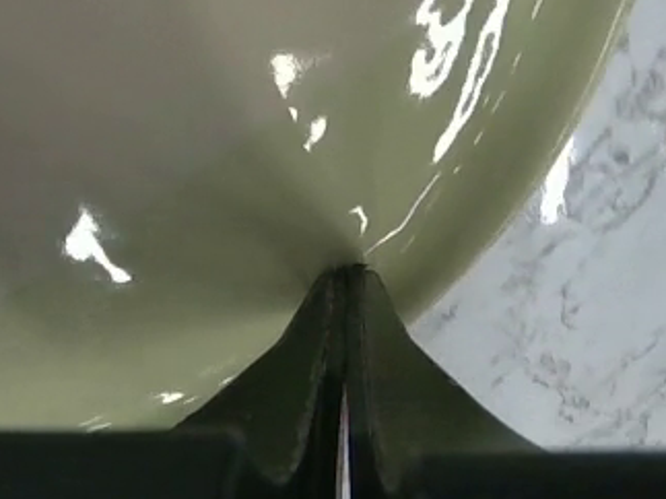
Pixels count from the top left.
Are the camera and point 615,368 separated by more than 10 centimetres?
yes
